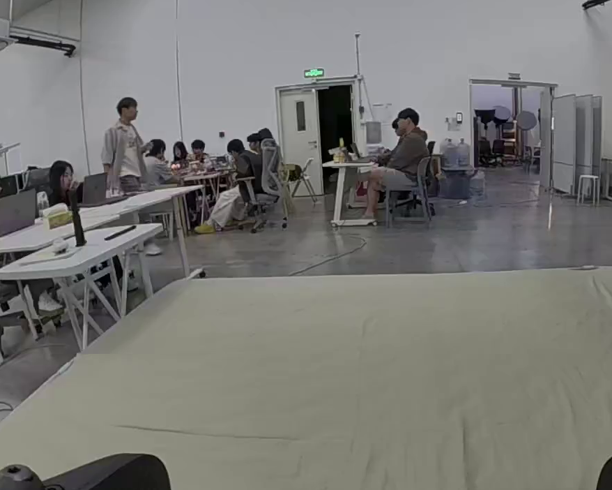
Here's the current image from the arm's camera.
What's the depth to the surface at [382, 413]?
0.71 m
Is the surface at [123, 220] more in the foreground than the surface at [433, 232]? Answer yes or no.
yes
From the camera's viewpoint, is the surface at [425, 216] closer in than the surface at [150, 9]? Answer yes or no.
yes
